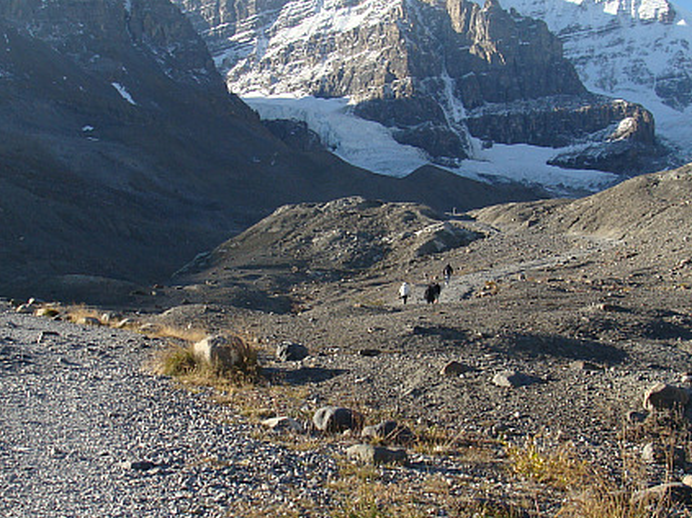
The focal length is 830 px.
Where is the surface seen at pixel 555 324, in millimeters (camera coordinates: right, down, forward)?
(4496, 1396, 18250)

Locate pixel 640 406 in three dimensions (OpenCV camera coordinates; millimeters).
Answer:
(3030, 1510, 8828)

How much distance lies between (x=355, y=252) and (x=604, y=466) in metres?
41.9

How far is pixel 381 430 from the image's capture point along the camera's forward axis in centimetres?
815

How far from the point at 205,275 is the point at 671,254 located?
26.3m

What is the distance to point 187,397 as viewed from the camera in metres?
10.2

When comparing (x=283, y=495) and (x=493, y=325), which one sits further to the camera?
(x=493, y=325)

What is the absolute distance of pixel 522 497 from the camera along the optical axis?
6.25 meters

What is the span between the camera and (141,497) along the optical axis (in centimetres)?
605

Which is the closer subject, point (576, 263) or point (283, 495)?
point (283, 495)

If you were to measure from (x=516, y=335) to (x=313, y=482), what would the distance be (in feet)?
28.2

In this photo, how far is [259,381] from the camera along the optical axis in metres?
11.4

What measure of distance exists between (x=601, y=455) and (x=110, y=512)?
170 inches

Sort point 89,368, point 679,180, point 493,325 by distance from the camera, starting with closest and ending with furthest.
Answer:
point 89,368, point 493,325, point 679,180

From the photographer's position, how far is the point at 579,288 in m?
29.4

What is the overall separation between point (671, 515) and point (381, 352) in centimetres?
873

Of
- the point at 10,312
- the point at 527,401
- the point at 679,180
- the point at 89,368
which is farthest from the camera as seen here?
the point at 679,180

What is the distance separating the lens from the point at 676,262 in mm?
33453

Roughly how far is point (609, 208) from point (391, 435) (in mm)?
46447

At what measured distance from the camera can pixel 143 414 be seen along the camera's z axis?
9.11 m

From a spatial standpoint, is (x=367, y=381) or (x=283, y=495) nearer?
(x=283, y=495)

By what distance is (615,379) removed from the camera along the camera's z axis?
990 cm

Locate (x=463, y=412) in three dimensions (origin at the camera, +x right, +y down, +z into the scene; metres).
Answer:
(1.27, 1.66, 9.18)
